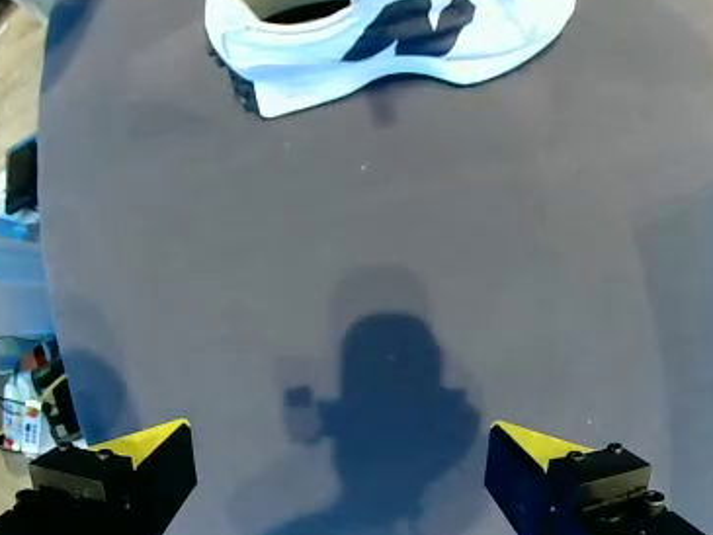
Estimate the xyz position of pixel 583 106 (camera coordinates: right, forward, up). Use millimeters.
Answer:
(188, 285, 134)

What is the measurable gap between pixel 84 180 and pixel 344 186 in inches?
9.44

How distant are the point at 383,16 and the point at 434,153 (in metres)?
0.11

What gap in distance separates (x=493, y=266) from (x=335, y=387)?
0.463ft

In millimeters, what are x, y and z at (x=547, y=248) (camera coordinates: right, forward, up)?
(141, 279, 14)

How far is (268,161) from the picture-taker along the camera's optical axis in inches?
11.74

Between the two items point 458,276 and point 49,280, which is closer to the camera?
point 458,276

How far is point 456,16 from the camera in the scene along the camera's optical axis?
9.46 inches

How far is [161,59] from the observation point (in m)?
0.32

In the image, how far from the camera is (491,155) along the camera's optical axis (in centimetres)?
28.7

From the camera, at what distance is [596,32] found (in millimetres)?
290

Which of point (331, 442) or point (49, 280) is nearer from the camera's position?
point (331, 442)

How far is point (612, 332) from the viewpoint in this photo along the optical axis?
0.27m

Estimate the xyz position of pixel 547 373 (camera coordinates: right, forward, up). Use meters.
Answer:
(0.141, 0.272, -0.077)

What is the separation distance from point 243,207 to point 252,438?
0.17 m

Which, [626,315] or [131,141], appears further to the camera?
[131,141]

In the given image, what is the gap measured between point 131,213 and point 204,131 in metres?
0.09

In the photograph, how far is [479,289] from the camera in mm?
280

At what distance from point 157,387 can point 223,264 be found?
11.5 cm

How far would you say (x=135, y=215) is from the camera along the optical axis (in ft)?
0.99

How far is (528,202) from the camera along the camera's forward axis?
0.928 ft
